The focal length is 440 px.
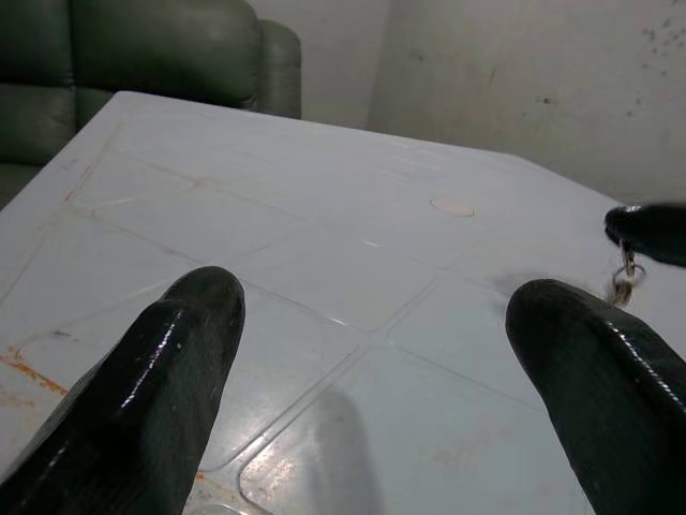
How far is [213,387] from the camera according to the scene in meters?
0.082

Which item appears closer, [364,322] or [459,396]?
[459,396]

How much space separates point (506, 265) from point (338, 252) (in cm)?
14.7

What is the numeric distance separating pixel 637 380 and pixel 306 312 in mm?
194

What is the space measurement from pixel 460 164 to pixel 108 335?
0.626m

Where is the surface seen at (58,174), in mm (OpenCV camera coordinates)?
(-237, -67, 352)

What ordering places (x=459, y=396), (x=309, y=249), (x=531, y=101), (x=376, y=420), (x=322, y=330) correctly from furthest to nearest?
(x=531, y=101) > (x=309, y=249) > (x=322, y=330) > (x=459, y=396) > (x=376, y=420)

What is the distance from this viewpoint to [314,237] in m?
0.338

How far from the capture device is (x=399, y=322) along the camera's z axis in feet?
0.839

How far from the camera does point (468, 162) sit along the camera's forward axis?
74.4 centimetres

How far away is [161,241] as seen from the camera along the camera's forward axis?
286mm

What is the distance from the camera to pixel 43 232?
0.269m

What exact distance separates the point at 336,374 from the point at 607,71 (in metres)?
0.930

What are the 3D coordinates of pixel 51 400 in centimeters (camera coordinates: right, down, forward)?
(-11.2, 5.5, 16.3)

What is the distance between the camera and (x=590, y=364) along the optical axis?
0.241ft

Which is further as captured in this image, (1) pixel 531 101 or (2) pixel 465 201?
(1) pixel 531 101

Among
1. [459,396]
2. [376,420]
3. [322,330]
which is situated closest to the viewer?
[376,420]

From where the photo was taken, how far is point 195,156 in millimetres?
467

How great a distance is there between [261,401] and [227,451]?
2.7 cm

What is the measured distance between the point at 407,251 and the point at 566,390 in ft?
0.886

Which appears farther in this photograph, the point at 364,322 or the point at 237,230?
the point at 237,230

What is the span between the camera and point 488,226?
1.464 ft

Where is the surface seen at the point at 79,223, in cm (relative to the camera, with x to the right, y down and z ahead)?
(-17.9, -2.1, 28.7)
